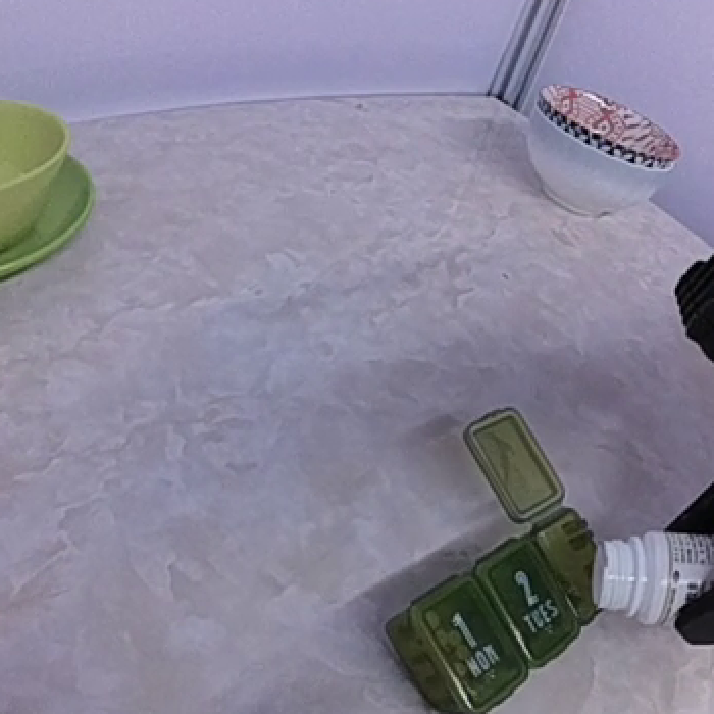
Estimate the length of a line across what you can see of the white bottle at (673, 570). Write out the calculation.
Physical size ≈ 3.0 cm
Edge pixels: (669, 620), (676, 535)
Apparent size = √((676 − 669)² + (620 − 535)²) = 85 px
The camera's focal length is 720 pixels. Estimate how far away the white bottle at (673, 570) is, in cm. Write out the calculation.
Depth = focal length × physical size ÷ apparent size = 720 × 3.0 ÷ 85 = 25.4 cm
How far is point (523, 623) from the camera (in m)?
0.23
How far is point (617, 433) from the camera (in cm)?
35.5
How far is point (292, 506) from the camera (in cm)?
26.3
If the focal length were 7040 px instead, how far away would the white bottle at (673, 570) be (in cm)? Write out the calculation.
Depth = focal length × physical size ÷ apparent size = 7040 × 3.0 ÷ 85 = 248.5 cm
